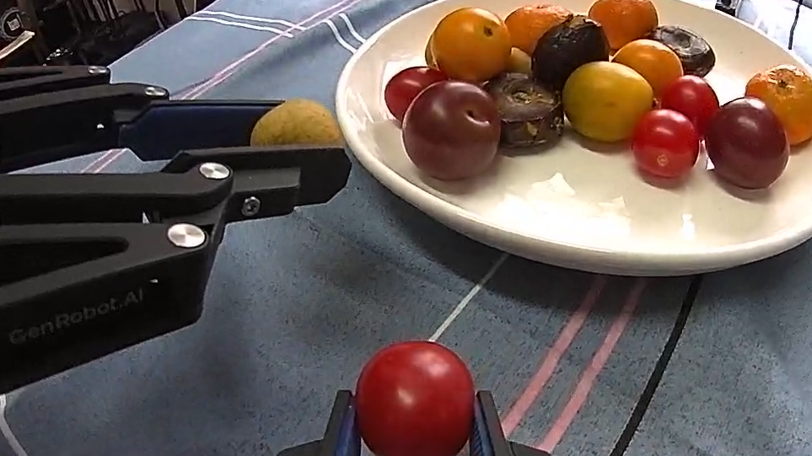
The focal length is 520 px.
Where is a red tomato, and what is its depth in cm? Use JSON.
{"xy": [414, 392], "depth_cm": 11.0}
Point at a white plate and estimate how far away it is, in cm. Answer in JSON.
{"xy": [573, 206], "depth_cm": 20.0}
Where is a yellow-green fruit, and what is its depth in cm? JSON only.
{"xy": [297, 121], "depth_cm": 14.4}
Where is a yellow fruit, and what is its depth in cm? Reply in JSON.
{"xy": [606, 99], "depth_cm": 20.3}
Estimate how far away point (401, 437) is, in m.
0.109
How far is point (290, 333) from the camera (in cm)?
18.3
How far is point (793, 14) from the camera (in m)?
0.337
